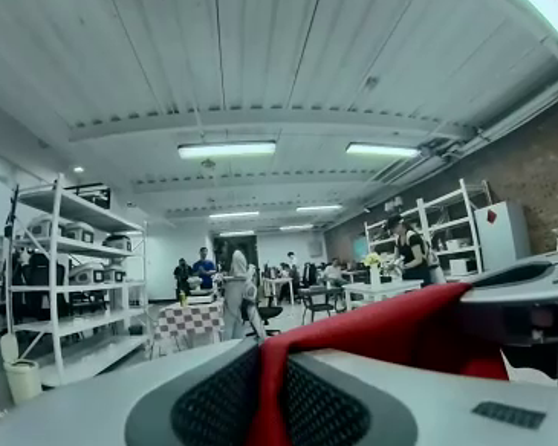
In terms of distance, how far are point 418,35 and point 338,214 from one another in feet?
14.58

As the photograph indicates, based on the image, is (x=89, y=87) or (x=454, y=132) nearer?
(x=89, y=87)

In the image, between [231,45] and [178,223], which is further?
[178,223]

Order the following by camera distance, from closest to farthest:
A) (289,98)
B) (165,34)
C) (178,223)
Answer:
(165,34) → (289,98) → (178,223)

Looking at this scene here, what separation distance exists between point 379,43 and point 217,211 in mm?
4649

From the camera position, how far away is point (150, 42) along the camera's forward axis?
1514 mm

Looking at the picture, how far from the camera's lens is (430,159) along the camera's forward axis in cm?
406.3

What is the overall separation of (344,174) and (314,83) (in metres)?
2.82

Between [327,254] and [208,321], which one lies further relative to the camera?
[327,254]

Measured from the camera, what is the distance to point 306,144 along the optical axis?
3666 mm

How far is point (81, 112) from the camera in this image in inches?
79.34

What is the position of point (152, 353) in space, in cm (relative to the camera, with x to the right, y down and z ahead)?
(-184.3, 193.0, 282.8)

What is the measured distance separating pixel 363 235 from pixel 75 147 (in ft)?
19.62

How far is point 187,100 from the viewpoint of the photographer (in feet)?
7.60

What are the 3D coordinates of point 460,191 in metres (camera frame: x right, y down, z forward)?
(2.888, -0.501, 3.153)

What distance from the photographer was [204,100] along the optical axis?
237.5 cm

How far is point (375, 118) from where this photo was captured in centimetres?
295.7

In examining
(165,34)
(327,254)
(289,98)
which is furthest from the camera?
(327,254)

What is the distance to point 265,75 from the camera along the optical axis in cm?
218.1

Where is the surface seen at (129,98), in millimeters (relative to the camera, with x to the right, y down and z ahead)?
(-1631, -1389, 2073)

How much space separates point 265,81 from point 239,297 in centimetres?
244.0

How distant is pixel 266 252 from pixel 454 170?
186.34 inches

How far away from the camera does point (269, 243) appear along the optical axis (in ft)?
20.16
